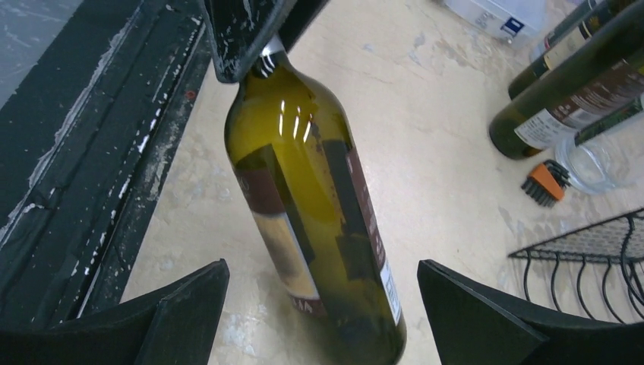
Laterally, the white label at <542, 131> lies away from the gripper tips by 10.0 in to the right.
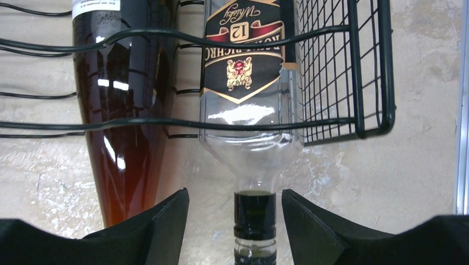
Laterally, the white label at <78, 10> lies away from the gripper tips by 3.9 in to the left.
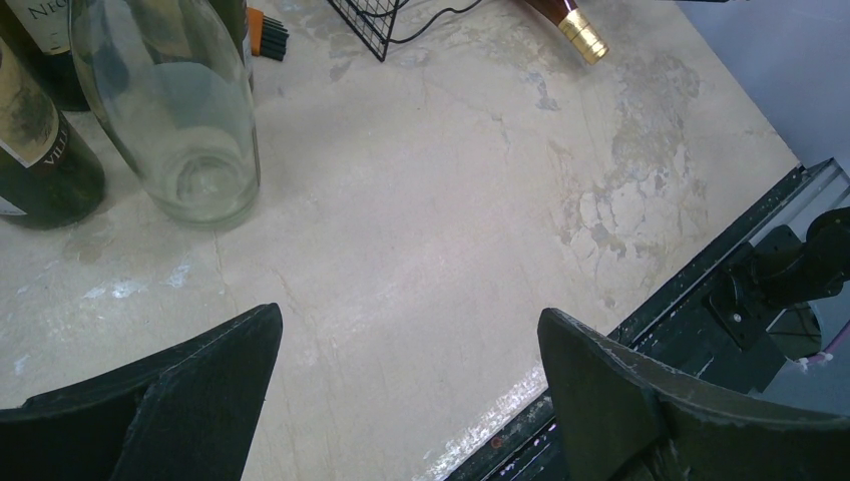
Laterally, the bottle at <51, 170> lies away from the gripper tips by 9.0 in to the left.
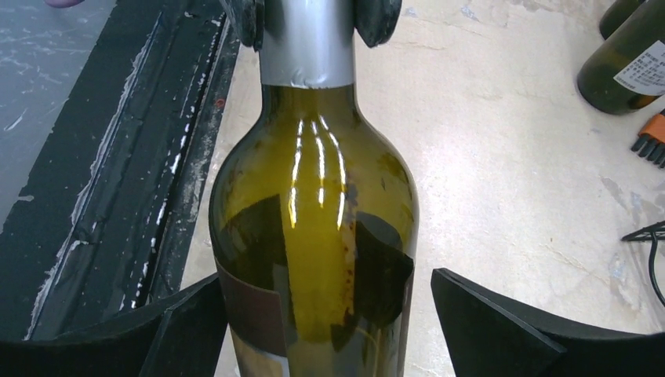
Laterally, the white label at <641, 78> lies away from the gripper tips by 11.0 in to the right.
